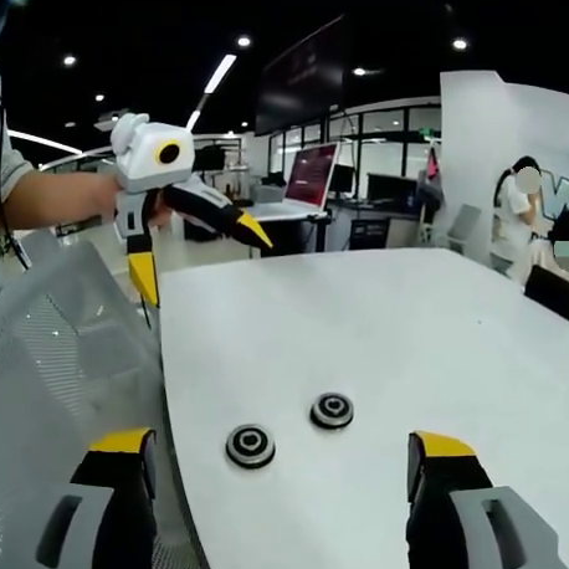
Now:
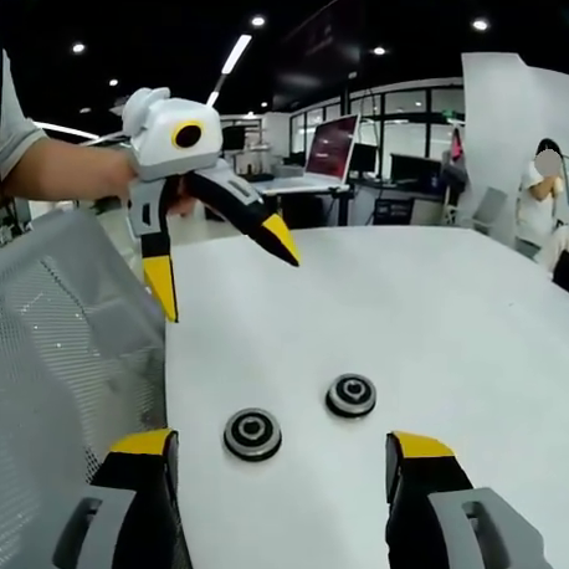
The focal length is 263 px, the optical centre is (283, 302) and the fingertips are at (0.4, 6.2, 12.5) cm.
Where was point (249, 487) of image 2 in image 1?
[249, 493]
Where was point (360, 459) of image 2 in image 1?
[343, 467]
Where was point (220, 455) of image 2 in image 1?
[223, 463]
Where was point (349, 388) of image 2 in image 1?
[330, 404]
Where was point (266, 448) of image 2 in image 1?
[262, 457]
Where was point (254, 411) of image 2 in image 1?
[251, 426]
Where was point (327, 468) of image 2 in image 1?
[314, 473]
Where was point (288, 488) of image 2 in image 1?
[282, 495]
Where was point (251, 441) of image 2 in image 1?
[250, 451]
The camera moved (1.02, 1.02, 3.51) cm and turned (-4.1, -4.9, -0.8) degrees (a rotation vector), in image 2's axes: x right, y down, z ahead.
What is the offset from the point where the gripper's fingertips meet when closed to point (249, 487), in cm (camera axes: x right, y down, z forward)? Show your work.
Same point in image 1: (249, 493)
Lens distortion: too large to triangulate
Depth by eye ≈ 15.4 cm
Right of the camera ≈ -2.5 cm
Down from the camera ≈ 13.3 cm
From the fingertips = (right, down, depth) − fingertips = (-2.5, 13.3, 15.4) − (0.4, 6.2, 12.5) = (-2.9, 7.1, 2.9) cm
If I closed now, would that point be between the fingertips? no
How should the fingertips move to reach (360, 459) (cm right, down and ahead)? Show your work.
Same point in image 1: (343, 467)
Lens distortion: too large to triangulate
Depth by eye ≈ 17.3 cm
Right of the camera ≈ 6.1 cm
Down from the camera ≈ 12.2 cm
From the fingertips = (right, down, depth) − fingertips = (6.1, 12.2, 17.3) − (0.4, 6.2, 12.5) = (5.7, 6.0, 4.8) cm
If I closed now, would that point be between the fingertips? no
